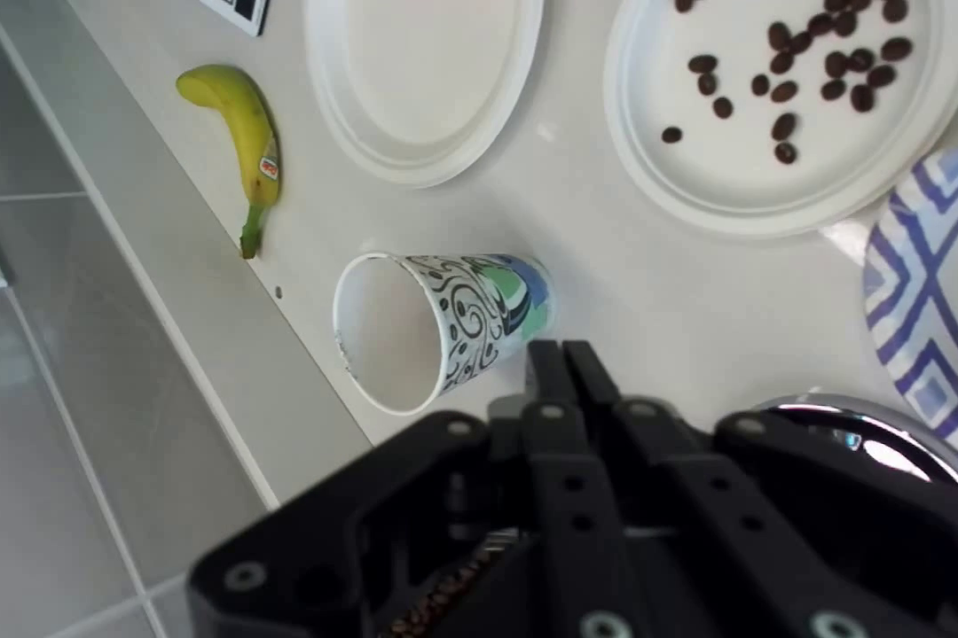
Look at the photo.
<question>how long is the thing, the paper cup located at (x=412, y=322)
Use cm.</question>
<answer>11.5 cm</answer>
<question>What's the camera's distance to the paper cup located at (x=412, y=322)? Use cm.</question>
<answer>37.8 cm</answer>
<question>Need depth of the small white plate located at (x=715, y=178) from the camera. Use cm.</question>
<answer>31.5 cm</answer>
